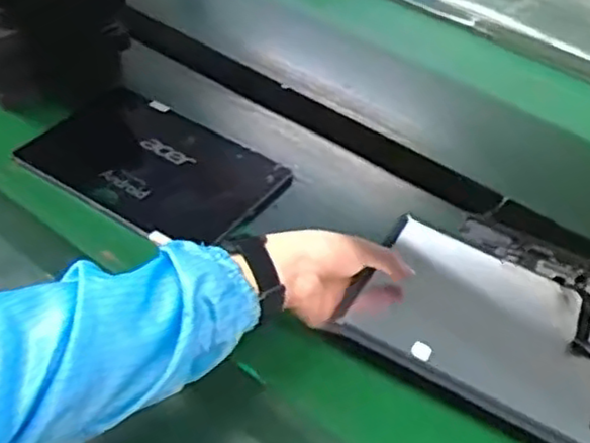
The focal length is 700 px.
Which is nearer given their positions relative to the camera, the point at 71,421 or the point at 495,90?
the point at 71,421

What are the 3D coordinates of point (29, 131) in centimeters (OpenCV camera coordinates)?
(-29.6, -10.0, 78.4)

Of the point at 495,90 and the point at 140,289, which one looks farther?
the point at 495,90

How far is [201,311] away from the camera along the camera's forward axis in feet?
1.52

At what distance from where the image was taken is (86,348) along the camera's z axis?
41.6 cm

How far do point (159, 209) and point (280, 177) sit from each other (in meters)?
0.13

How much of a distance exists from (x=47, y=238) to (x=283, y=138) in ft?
0.94

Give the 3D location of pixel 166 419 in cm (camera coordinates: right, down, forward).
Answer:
(-9.8, 15.0, 53.1)

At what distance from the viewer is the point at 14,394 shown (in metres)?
0.38

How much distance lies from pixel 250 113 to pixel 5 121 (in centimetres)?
27.9

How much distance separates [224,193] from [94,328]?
1.037ft

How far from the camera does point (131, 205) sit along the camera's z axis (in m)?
0.70

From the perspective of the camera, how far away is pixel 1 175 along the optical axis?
0.74 metres

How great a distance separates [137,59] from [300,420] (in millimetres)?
504

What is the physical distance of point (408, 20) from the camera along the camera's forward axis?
1053mm

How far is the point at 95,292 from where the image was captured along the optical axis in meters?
0.43

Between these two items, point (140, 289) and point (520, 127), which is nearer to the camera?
point (140, 289)

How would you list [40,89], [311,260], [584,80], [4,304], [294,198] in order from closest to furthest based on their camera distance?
1. [4,304]
2. [311,260]
3. [294,198]
4. [40,89]
5. [584,80]

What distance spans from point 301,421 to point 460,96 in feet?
1.93

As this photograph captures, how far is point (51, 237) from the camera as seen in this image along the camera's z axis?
0.68 metres

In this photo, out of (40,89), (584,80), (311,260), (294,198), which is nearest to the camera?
(311,260)

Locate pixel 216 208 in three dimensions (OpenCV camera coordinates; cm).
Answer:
(-7.9, -1.3, 70.7)

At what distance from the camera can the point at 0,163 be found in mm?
748
